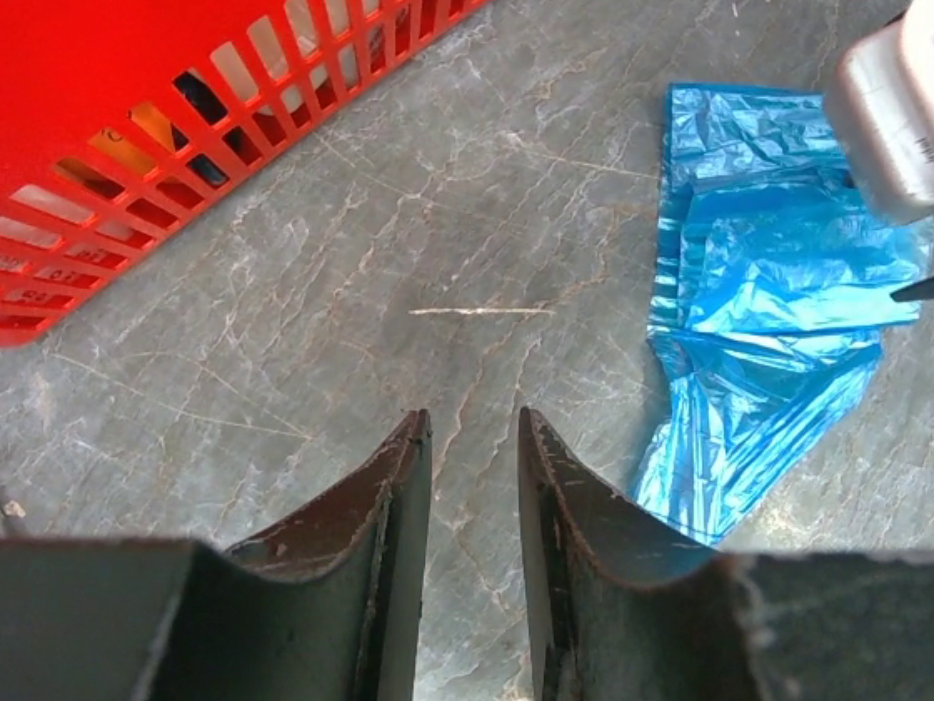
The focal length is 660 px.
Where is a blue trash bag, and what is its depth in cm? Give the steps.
Pixel: (778, 276)
Opposite edges: (774, 483), (807, 94)
Apparent span = sqrt((807 - 774)^2 + (483 - 94)^2) = 390 px
Physical span ≈ 19.4 cm
Depth = focal length * physical span / apparent span = 660 * 19.4 / 390 = 32.8 cm
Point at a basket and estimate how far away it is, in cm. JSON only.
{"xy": [125, 79], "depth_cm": 19.3}
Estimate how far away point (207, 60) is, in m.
0.212
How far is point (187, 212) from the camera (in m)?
0.292
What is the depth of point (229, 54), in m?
0.226
